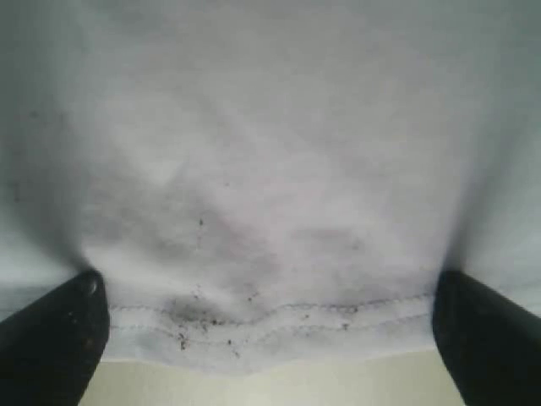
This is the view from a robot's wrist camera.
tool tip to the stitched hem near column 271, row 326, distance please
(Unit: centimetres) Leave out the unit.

0.9

